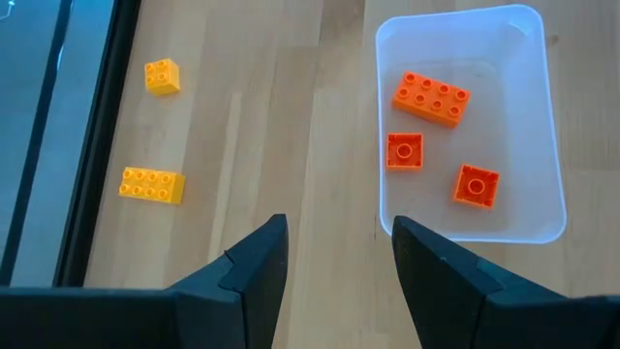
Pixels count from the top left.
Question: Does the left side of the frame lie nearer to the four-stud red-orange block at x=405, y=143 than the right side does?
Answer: no

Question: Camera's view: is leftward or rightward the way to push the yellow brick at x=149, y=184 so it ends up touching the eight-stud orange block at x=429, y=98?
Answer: rightward

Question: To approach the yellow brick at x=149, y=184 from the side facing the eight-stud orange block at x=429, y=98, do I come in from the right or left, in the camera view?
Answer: right

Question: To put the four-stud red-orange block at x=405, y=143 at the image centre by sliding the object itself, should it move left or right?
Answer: left

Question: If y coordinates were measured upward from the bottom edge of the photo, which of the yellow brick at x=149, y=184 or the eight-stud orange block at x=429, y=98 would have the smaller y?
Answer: the yellow brick

